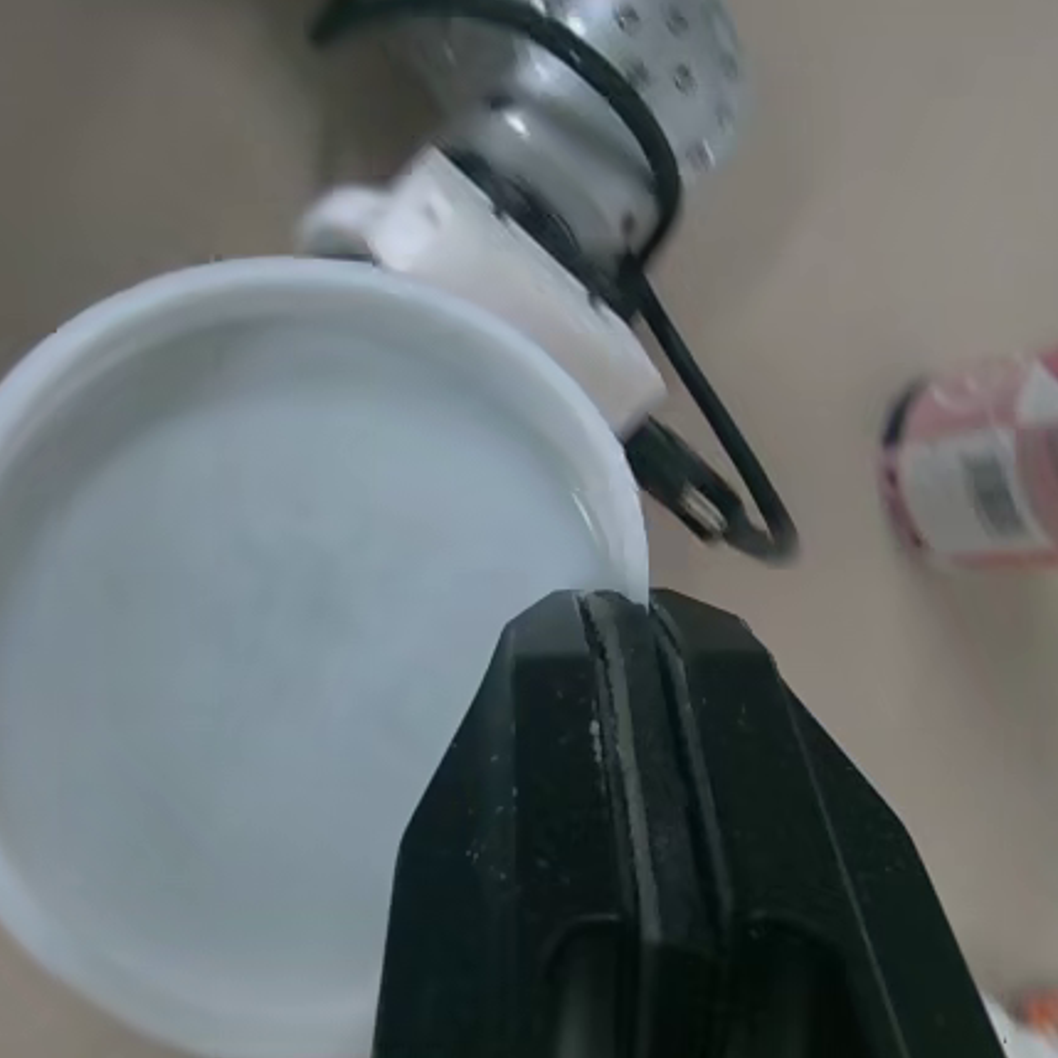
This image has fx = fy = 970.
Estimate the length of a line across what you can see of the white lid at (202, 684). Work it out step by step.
True size ≈ 7.2 cm
Endpoints: (37, 958), (439, 293)
Apparent size = √((439 - 37)² + (958 - 293)²) = 777 px
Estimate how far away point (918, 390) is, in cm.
30.5
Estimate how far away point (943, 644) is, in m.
0.32
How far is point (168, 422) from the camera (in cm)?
9.9
